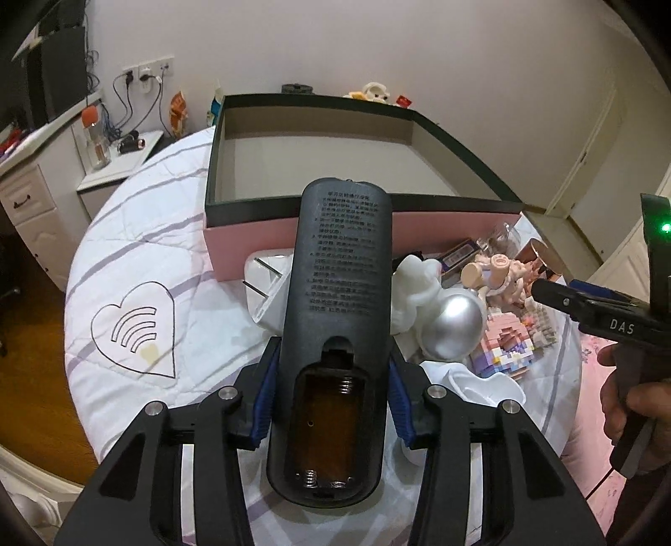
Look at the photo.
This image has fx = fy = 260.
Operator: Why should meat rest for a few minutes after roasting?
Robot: Resting lets the juices settle back into the meat so it stays moist when sliced.
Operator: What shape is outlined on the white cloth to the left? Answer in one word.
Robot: Heart
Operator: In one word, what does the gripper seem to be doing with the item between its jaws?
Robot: Holding
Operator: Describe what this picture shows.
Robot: A black gripper holds a dark remote with an open battery compartment over a white cloth-covered surface, with an open box and assorted small items behind it and a hand holding another gripper at the right.
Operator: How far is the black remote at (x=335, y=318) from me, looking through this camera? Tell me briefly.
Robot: 9.4 cm or so.
